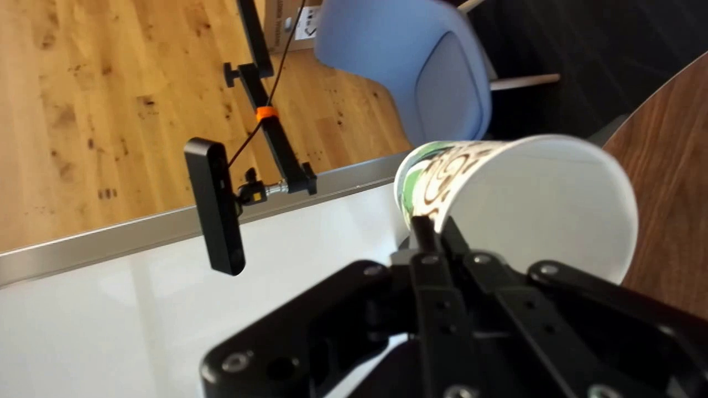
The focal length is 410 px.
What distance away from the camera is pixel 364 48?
2.045 m

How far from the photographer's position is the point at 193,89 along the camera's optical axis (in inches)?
76.29

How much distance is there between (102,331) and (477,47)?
6.100ft

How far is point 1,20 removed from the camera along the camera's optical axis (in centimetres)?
186.8

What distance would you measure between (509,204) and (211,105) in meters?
1.940

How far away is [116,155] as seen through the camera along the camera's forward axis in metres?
1.750

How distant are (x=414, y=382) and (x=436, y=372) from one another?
0.036ft

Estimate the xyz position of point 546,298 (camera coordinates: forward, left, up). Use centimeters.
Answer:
(10.4, -4.8, -2.5)

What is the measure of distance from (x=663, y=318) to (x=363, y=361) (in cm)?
7.7

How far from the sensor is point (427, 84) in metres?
2.052

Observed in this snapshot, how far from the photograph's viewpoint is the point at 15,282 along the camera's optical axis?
1.450 meters

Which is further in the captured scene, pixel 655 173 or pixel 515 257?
pixel 655 173

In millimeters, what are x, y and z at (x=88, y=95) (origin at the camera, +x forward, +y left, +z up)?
(1821, 1205, 474)

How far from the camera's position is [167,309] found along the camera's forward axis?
60.18 inches

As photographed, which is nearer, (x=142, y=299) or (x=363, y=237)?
(x=142, y=299)

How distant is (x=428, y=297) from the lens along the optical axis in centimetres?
10.0

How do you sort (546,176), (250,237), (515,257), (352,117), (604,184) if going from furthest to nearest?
(352,117)
(250,237)
(515,257)
(546,176)
(604,184)

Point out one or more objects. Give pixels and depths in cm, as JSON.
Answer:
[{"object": "black mount", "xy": [215, 205], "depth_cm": 44.3}, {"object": "cup", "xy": [545, 205], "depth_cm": 19.7}]
